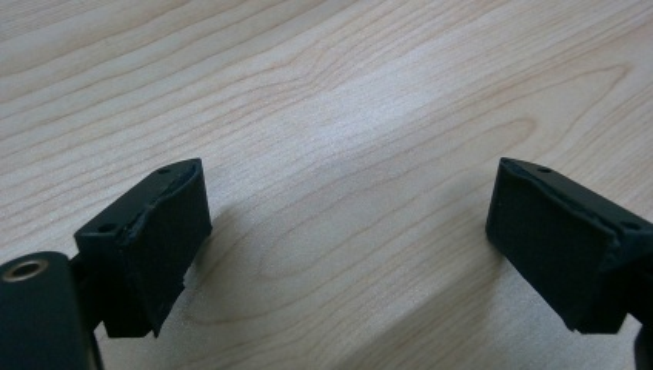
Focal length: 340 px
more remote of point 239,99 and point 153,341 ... Point 239,99
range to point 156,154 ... 4.4 inches
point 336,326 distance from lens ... 3.6 inches
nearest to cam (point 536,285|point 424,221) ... Point 536,285
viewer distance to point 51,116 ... 4.6 inches
